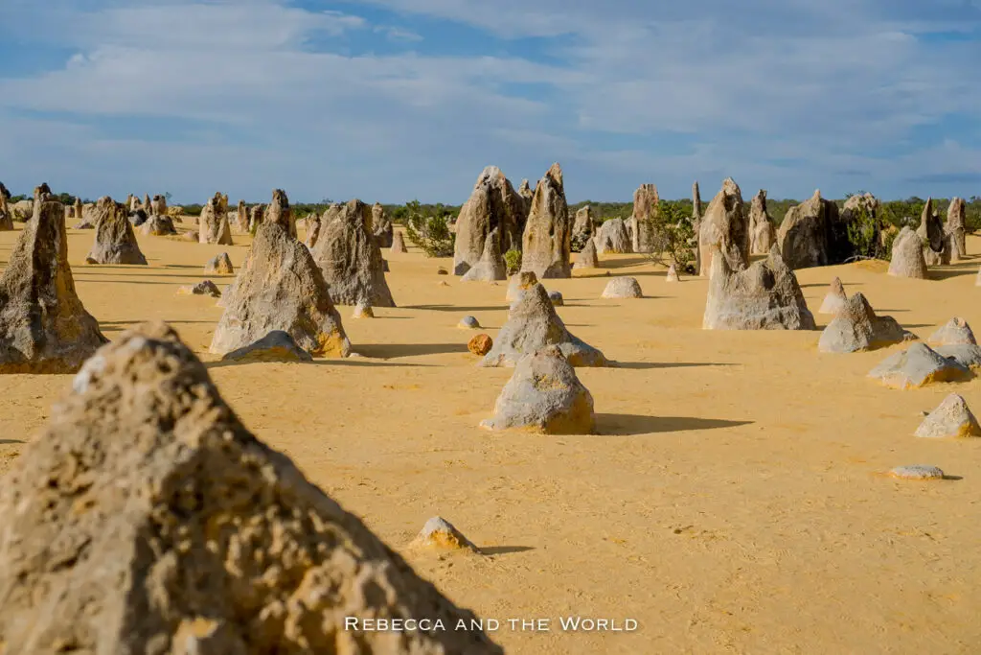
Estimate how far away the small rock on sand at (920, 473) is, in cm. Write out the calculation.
Opposite edges: (889, 472), (943, 472)
Physical size ≈ 31.0 cm
Size in pixels = 943 - 889 = 54 px
Focal length ≈ 1080 px
Distance from the camera = focal length · physical size / size in pixels = 1080 · 31.0 / 54 = 620.0 cm
